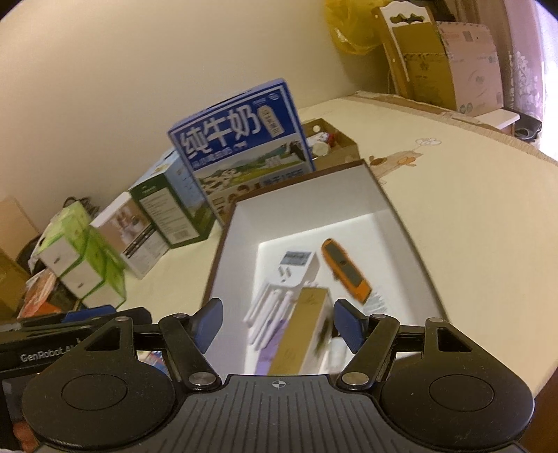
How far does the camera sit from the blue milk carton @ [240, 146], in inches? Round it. Looks like 17 inches.
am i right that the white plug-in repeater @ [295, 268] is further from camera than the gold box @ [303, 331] Yes
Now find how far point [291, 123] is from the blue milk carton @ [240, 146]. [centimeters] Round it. Estimated: 10 centimeters.
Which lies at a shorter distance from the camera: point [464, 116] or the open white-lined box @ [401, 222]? That's the open white-lined box @ [401, 222].
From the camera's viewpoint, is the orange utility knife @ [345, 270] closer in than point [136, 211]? Yes
